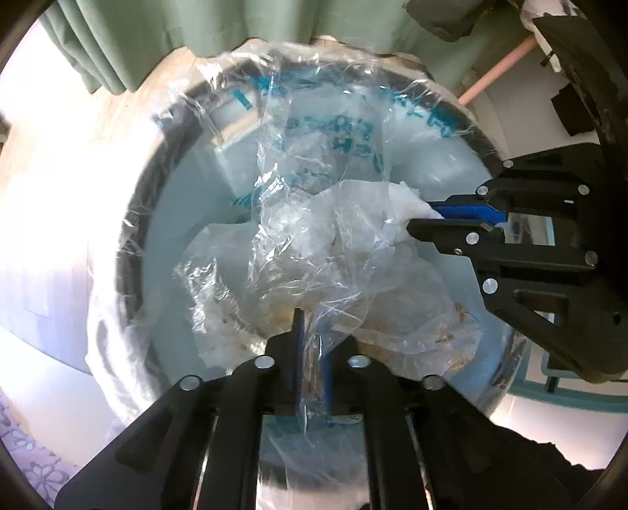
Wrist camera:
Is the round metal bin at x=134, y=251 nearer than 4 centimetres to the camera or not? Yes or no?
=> No
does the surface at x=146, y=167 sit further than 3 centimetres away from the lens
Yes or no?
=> Yes
